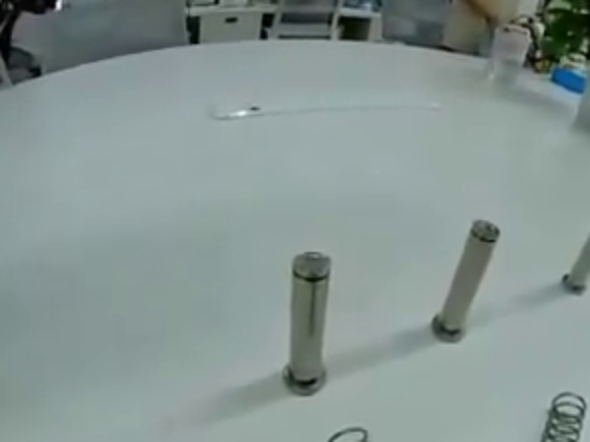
In terms of distance from the camera, does pixel 497,145 exceed pixel 157,85? Reply YES or NO.
NO.

Is distance camera to pixel 81,219 smaller than 200 millimeters? Reply YES or NO.
NO.

Range to pixel 239,65?
698 millimeters.

Relative to pixel 107,327, how far back does pixel 367,19 sit?
2836 millimeters.

Determine the distance from pixel 157,85 to pixel 81,219.
380 millimeters.

Is the separation between pixel 415,367 and the camera under 70 millimeters? Reply YES or NO.
NO.

